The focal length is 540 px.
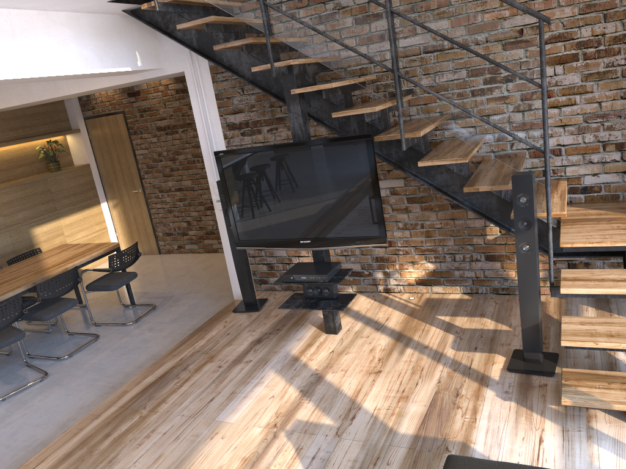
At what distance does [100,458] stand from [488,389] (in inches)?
90.4

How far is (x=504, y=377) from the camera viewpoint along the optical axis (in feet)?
10.7

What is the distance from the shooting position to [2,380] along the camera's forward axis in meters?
4.84

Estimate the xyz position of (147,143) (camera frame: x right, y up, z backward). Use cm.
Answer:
(-232, 138, -756)

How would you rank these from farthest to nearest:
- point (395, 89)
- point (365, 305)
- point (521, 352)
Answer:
point (365, 305), point (521, 352), point (395, 89)

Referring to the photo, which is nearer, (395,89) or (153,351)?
(395,89)

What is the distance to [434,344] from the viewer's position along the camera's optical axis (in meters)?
3.79

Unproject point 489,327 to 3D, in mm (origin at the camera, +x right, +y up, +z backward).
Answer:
(1270, -607, -3902)

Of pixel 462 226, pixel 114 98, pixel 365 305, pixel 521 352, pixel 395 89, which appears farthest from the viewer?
pixel 114 98

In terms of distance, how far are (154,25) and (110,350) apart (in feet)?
9.56

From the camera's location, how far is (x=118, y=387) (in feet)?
14.3

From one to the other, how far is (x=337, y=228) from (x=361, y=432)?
1.37m

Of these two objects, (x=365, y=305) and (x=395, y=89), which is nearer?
(x=395, y=89)

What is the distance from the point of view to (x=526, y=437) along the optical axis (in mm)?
2735

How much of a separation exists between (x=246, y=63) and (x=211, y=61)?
0.27 metres

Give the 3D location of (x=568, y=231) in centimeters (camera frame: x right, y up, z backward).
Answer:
(159, 7, -337)

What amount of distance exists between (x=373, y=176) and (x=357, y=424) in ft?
4.97

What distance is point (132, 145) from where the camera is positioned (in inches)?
302

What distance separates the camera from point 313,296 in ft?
13.2

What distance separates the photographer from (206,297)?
6.04 m

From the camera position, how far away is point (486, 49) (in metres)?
2.97

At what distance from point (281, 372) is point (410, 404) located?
994 millimetres

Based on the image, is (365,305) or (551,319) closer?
(551,319)
